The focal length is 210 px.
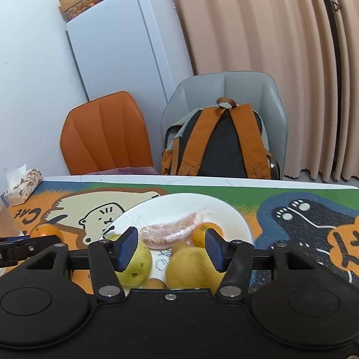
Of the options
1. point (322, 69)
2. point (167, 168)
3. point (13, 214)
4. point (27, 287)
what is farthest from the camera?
point (322, 69)

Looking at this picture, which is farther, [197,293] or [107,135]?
[107,135]

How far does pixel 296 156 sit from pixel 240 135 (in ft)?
3.352

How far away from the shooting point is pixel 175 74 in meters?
0.938

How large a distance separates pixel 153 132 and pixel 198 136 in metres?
0.485

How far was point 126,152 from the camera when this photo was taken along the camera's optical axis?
102.9 centimetres

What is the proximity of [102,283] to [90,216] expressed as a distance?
14.36 inches

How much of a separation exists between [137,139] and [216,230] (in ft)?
2.633

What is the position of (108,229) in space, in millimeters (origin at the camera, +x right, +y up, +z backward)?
(-100, -71, -273)

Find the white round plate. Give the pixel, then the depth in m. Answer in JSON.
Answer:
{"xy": [236, 218], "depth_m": 0.254}

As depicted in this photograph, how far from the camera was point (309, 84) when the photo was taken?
1.039 metres

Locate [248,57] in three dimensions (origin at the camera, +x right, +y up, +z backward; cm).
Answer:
(44.6, 77.4, -109.8)

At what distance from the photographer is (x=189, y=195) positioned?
1.031 feet

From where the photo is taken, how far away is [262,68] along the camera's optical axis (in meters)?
1.087

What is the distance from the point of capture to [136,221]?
305 mm

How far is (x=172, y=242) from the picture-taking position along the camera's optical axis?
26.4 cm

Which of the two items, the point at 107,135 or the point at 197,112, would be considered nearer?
the point at 197,112

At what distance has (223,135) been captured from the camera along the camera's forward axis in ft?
1.996

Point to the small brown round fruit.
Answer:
(180,246)
